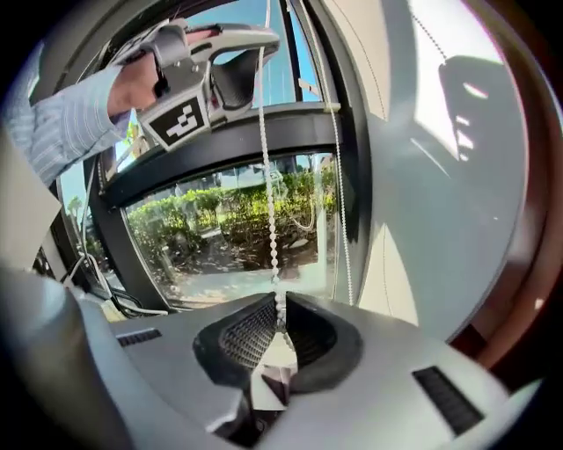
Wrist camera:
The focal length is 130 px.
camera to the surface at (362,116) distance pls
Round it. about 8 inches
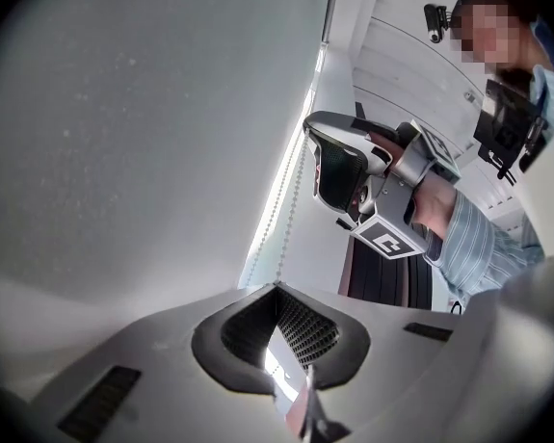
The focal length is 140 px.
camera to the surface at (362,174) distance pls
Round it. about 5 inches
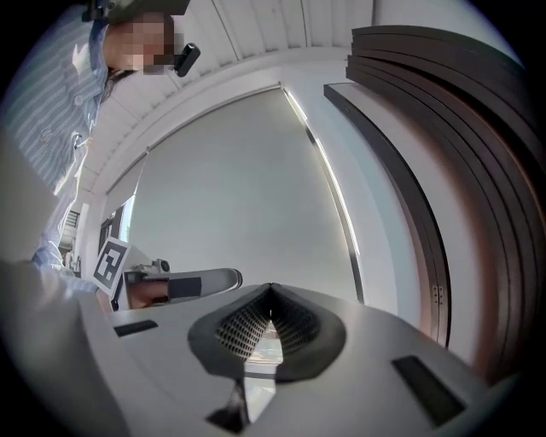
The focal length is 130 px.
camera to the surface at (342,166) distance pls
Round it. about 19 inches
